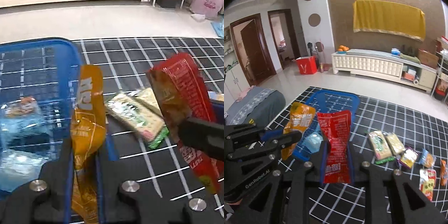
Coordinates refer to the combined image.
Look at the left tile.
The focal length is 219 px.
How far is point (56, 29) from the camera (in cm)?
138.7
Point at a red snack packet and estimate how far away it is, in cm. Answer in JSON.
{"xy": [182, 96], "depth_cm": 12.1}
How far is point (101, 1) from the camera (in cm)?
170.8
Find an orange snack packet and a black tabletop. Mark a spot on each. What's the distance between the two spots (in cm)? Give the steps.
Orange snack packet: at (87, 132), depth ≈ 10.6 cm
Black tabletop: at (151, 58), depth ≈ 52.8 cm
Gap across the image ≈ 19.3 cm
Depth gap = 52.8 - 10.6 = 42.2 cm
Straight-line distance = √(gap across the image² + depth gap²) = √(19.3² + 42.2²) = 46.4 cm
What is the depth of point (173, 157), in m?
0.343
